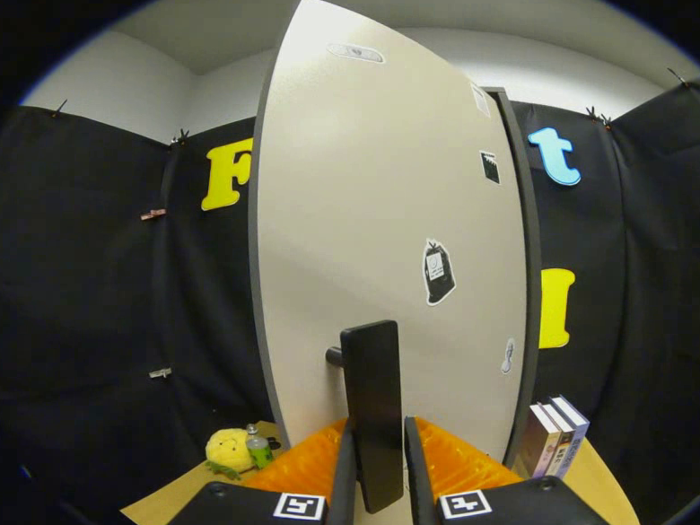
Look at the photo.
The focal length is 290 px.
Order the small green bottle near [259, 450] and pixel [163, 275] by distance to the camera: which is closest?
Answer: small green bottle near [259, 450]
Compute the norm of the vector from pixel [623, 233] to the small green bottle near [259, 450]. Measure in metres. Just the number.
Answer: 1.237
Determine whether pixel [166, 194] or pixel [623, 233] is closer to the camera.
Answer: pixel [623, 233]
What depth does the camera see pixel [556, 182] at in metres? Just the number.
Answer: 0.694
